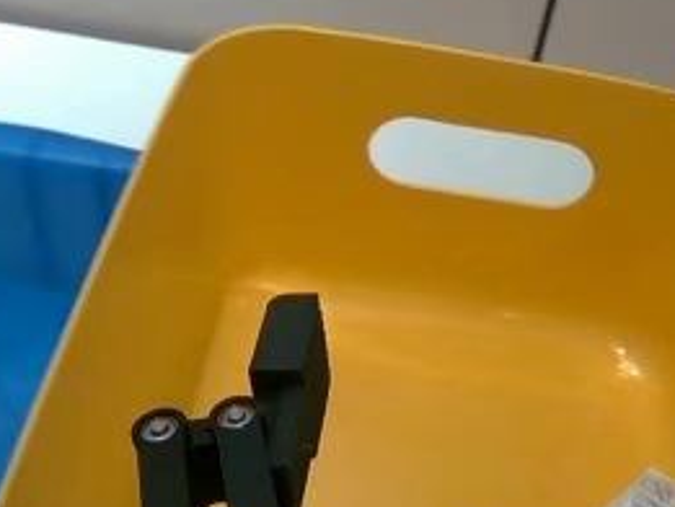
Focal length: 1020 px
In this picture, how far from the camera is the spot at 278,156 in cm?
33.5 cm
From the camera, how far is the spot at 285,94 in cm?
31.3 cm
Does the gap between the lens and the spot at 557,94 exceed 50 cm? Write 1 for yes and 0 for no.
0
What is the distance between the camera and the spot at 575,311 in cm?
38.0 cm
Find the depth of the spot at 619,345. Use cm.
38.1 cm
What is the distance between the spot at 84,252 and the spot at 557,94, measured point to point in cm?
18.4 cm
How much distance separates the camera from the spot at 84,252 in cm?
38.8 cm
